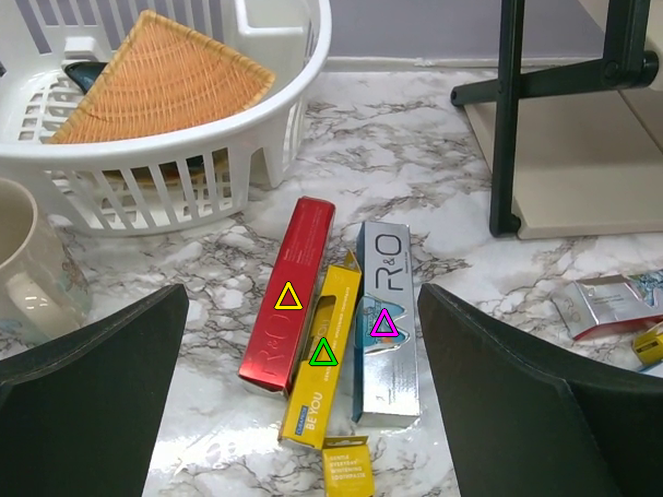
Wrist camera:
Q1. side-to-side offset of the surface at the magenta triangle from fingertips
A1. Right: 68 mm

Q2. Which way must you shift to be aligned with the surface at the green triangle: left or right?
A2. Right

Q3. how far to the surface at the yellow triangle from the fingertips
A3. 233 mm

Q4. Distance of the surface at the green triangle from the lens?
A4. 365 mm

